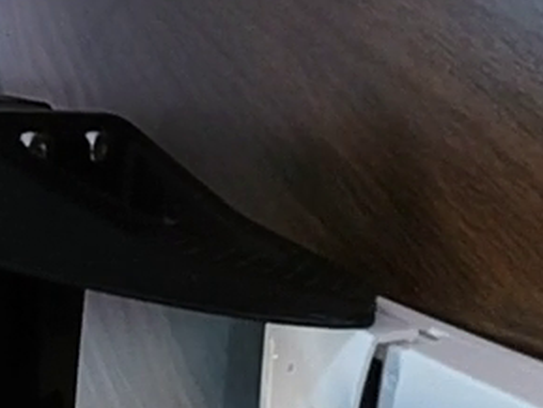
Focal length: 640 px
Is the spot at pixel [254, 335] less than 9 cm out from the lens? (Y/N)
N.

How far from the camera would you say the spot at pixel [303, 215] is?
Close to 13.8 cm.

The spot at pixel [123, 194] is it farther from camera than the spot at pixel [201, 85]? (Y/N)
N.

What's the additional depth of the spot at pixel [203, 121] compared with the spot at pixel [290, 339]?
I'd say 5.7 cm.

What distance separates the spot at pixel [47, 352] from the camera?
That's 14.9 cm.

